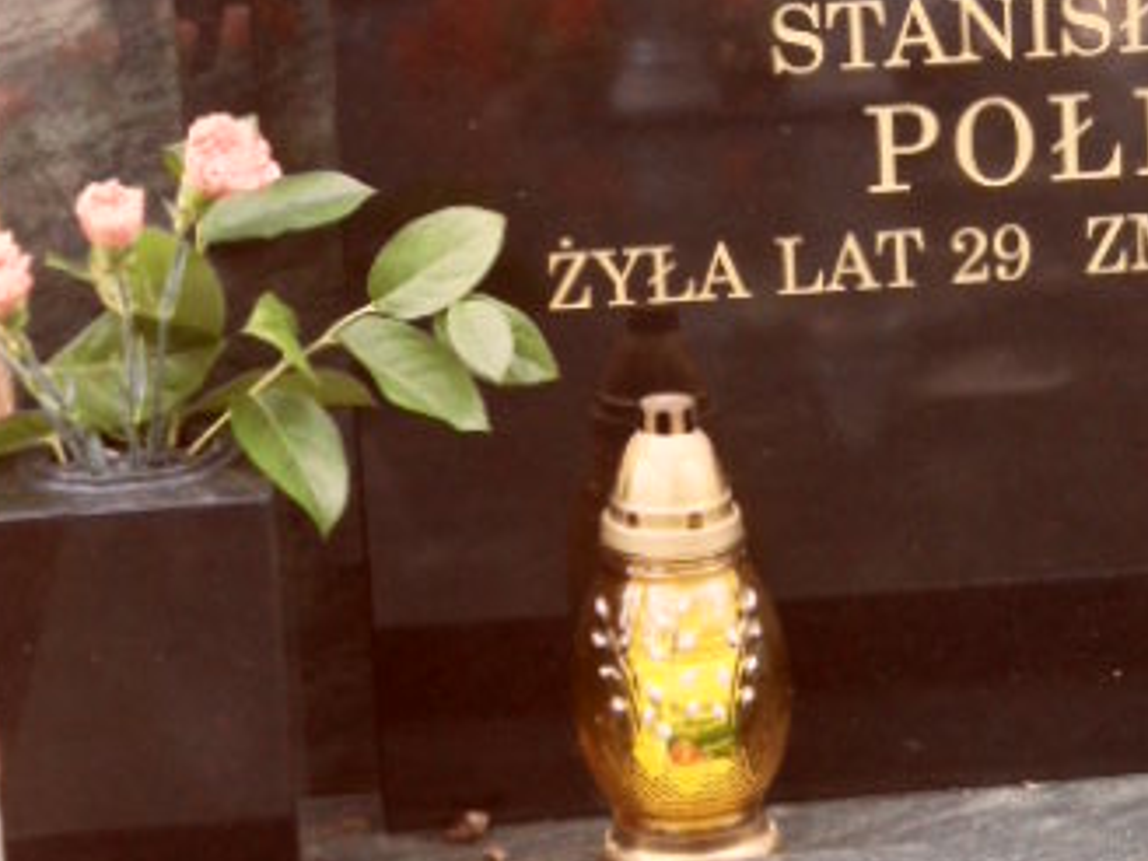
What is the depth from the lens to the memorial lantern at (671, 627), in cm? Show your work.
Edge pixels: (674, 390), (674, 860)
True size parallel to the image plane ~ 24.9 cm
Size in the image = 860 - 390 = 470 px
Focal length ~ 4140 px
Distance from the camera = focal length * true size / size in the image = 4140 * 24.9 / 470 = 219.3 cm
